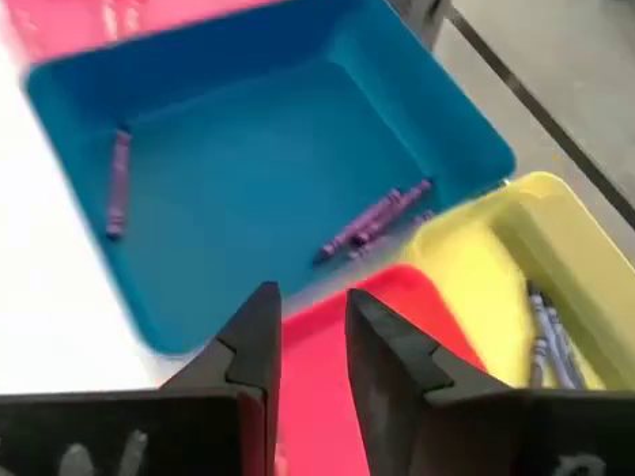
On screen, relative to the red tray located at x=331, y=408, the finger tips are higher.
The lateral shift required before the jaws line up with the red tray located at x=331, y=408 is 2 cm to the right.
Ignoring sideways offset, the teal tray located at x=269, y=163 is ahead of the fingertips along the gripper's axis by 23 cm.
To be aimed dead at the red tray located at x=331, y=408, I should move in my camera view down.
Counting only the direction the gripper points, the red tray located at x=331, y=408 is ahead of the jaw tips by 10 cm.
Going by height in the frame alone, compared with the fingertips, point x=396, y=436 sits lower.
